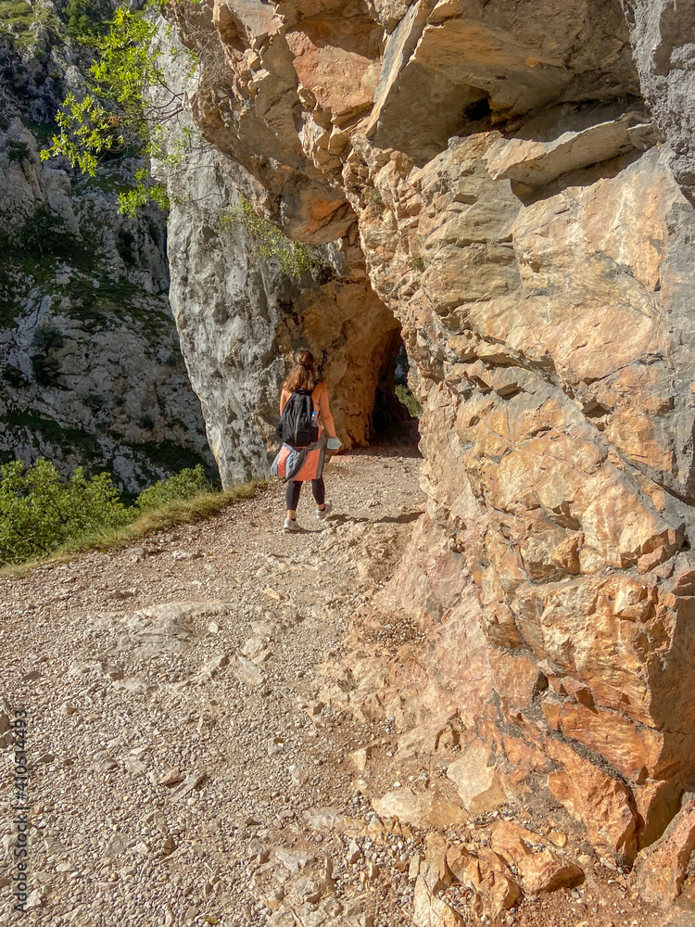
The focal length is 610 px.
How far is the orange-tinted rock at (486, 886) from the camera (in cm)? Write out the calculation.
Edge pixels: (451, 845), (493, 920)
Actual size ≈ 32.8 cm
Apparent size = √((493 − 451)² + (920 − 845)²) = 86 px
Depth = focal length × actual size ÷ apparent size = 610 × 32.8 ÷ 86 = 232.7 cm
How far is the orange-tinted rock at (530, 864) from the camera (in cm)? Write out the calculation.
Edge pixels: (491, 824), (572, 887)
Actual size ≈ 39.5 cm
Apparent size = √((572 − 491)² + (887 − 824)²) = 103 px
Depth = focal length × actual size ÷ apparent size = 610 × 39.5 ÷ 103 = 233.9 cm
